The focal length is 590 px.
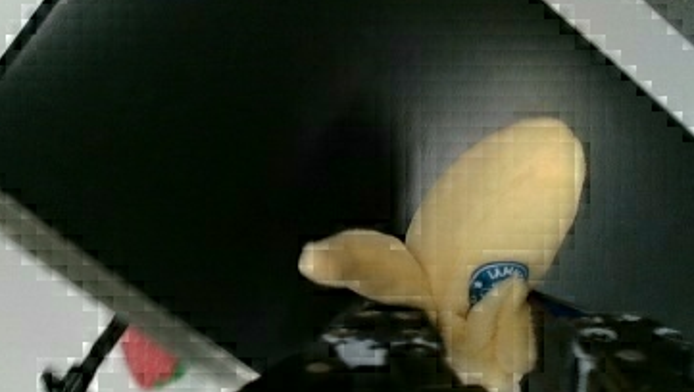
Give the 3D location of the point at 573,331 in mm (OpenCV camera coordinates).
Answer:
(50, 30, 131)

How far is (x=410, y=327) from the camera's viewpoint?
12.9 cm

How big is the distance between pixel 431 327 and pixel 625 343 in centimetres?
3.9

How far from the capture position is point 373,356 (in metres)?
0.114

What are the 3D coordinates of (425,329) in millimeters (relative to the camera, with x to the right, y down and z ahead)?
(17, 29, 128)

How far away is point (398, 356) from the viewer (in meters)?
0.112

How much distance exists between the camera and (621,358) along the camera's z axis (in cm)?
11.4

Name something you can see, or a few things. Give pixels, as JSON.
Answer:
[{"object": "pale yellow banana", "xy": [496, 212]}]

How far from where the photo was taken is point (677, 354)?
11.4 cm

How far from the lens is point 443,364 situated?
0.111 m

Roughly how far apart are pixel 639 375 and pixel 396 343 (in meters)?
0.044

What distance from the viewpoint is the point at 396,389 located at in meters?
0.100

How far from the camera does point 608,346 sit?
12.1 cm
